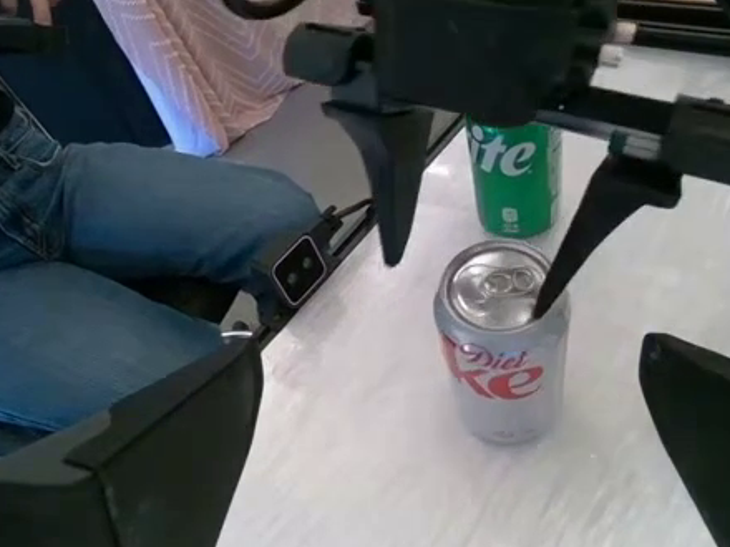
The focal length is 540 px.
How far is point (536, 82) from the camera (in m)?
0.14
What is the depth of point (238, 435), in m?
0.10
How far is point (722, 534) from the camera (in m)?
0.09
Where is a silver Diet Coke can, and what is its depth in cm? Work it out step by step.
Pixel: (505, 348)
Edges: (445, 356), (568, 326)
Size in the image = √((568 − 445)² + (356 − 326)²) = 127 px
Real size ≈ 6.0 cm
Distance from the camera = focal length × real size / size in the image = 540 × 6.0 / 127 = 25.5 cm
